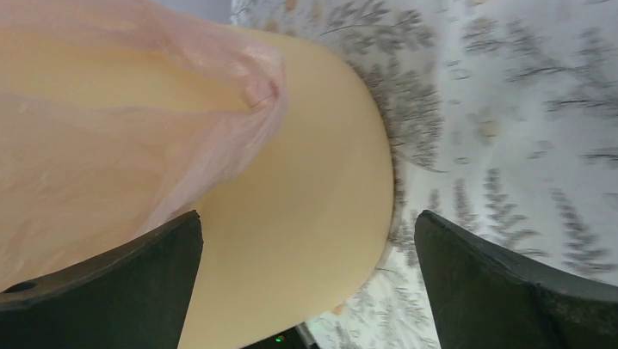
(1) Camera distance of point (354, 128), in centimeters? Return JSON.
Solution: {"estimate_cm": 22}
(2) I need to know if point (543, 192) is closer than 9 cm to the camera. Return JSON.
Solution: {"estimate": false}
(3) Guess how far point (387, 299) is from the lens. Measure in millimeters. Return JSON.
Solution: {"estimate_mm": 248}
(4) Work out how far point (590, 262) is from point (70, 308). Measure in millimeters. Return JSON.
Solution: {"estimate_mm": 171}
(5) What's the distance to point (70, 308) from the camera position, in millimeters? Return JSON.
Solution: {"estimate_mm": 69}
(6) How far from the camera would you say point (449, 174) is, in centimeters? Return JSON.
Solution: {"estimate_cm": 20}
